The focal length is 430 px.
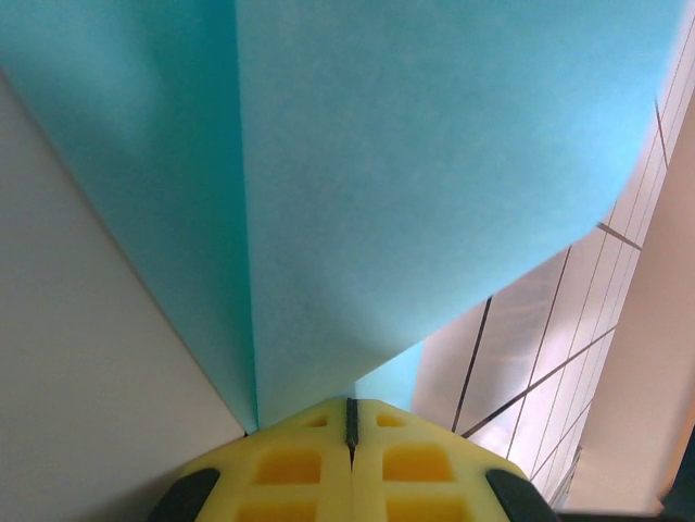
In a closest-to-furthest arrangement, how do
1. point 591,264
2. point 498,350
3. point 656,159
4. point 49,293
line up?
point 49,293, point 498,350, point 591,264, point 656,159

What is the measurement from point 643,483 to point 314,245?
0.740 metres

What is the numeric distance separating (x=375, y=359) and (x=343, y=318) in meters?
0.015

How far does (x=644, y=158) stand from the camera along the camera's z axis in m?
0.346

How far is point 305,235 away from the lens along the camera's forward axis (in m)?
0.070

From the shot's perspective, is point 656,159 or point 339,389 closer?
point 339,389

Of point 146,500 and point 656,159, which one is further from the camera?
point 656,159

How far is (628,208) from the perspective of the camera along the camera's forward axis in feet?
1.153

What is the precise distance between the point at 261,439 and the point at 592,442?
71.2 cm

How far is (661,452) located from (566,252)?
21.39 inches

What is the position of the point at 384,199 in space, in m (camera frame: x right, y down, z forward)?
(0.007, -0.011, 0.072)

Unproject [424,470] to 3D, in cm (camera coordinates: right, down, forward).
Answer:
(1.3, 3.5, 7.3)

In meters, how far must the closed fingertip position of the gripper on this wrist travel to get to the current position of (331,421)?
0.015

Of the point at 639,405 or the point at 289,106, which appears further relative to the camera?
the point at 639,405

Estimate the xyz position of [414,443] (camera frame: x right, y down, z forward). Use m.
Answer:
(0.012, 0.030, 0.072)

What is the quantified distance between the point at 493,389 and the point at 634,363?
0.533 meters

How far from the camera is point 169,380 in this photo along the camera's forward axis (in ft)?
0.197

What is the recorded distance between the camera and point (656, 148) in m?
0.389

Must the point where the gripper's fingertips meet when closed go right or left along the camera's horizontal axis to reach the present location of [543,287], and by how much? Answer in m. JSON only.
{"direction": "right", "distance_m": 0.093}

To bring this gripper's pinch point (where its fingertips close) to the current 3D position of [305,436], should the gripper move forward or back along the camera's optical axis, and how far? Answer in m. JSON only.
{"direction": "back", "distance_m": 0.020}

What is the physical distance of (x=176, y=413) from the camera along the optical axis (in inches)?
2.46

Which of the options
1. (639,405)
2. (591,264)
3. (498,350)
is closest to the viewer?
(498,350)

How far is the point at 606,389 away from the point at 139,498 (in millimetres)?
699

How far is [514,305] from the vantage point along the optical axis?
17.6cm

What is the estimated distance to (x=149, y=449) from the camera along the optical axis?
60mm

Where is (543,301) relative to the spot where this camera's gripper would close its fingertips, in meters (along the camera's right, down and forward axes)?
(0.097, -0.015, 0.118)

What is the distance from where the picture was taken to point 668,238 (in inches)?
22.10
